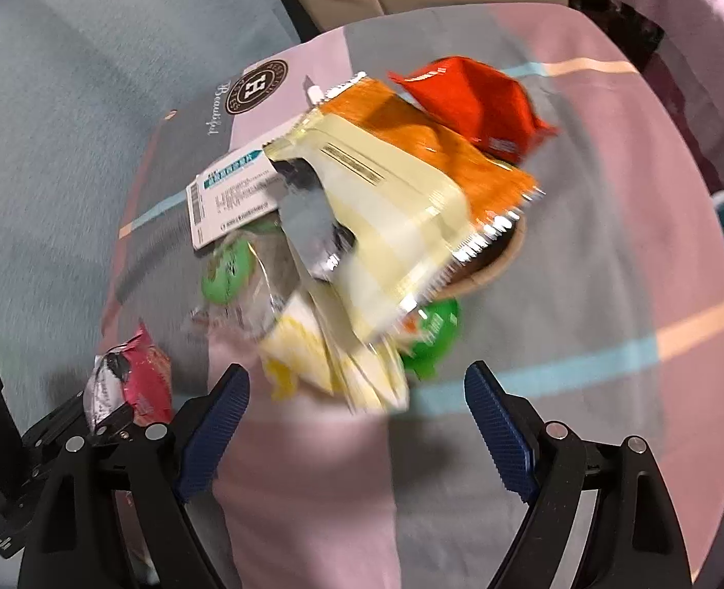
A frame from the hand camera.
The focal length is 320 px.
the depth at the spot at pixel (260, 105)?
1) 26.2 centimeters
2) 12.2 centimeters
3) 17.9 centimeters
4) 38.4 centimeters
1)
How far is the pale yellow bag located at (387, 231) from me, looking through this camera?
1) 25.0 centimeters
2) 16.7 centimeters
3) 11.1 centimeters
3)
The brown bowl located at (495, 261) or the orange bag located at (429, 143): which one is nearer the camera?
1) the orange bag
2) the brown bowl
2)
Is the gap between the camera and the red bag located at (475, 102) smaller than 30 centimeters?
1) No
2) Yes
2)
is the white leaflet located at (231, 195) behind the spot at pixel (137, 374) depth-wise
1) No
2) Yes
2)
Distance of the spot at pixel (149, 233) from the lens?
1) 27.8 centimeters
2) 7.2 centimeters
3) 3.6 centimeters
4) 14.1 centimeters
1)
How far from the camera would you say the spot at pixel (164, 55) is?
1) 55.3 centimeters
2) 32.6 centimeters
2)
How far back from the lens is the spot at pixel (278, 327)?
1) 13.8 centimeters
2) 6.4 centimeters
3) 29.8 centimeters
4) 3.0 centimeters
1)
